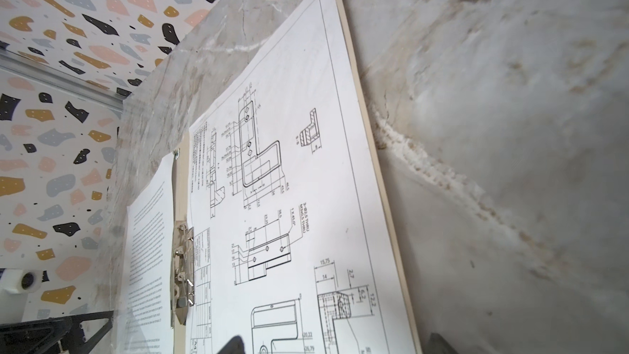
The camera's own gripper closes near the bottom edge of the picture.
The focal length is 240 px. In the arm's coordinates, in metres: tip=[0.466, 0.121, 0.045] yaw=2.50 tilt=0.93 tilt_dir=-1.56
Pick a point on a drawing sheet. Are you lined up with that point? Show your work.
Drawing sheet: at (297, 283)
Where the gripper would land if lowered vertically: (365, 334)
Error right in the picture ~ -0.046 m
Error up in the picture ~ 0.020 m
Picture right, in the arm's axes = (cos(yaw), sin(yaw)) = (cos(2.50), sin(2.50)) = (-0.801, 0.598)
Picture up, in the arm's axes = (-sin(yaw), cos(yaw)) = (-0.598, -0.801)
Move = error right * picture right + error up * picture up = -0.046 * (-0.801, 0.598) + 0.020 * (-0.598, -0.801) = (0.025, -0.044) m
New position = tip + move = (0.466, 0.121) + (0.025, -0.044) = (0.491, 0.077) m
Length of the move = sqrt(0.025**2 + (-0.044)**2) = 0.051 m
Lined up (within 0.02 m)? 0.051 >= 0.02, so no
